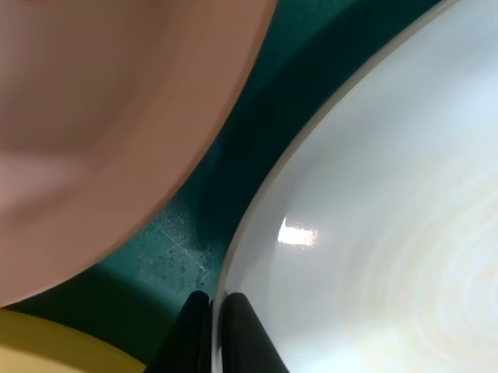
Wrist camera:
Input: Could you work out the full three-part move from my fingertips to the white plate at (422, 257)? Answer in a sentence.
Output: The displacement from the fingertips to the white plate at (422, 257) in the end-effector frame is 0.055 m to the right, 0.004 m up and 0.015 m forward.
